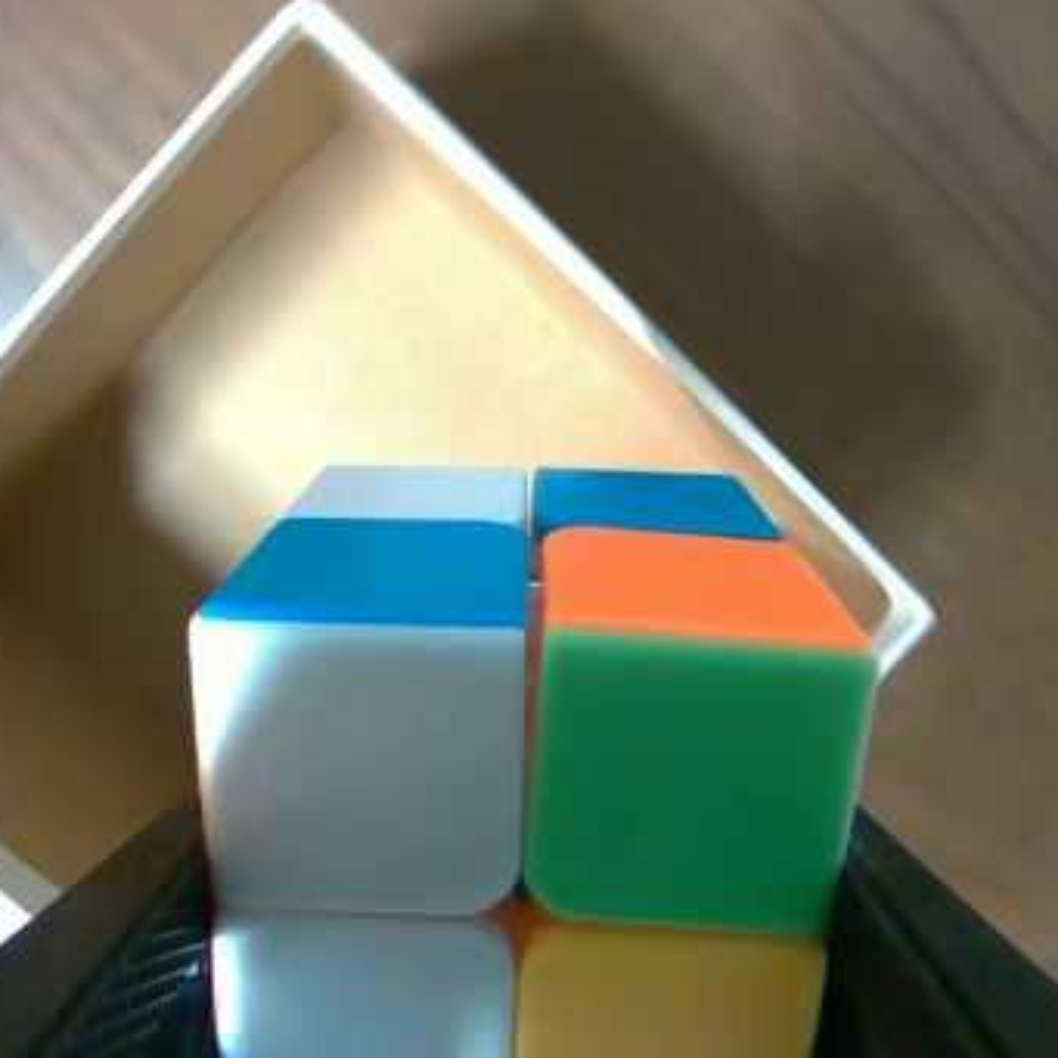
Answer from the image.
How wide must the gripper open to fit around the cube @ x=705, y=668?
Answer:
2.4 centimeters
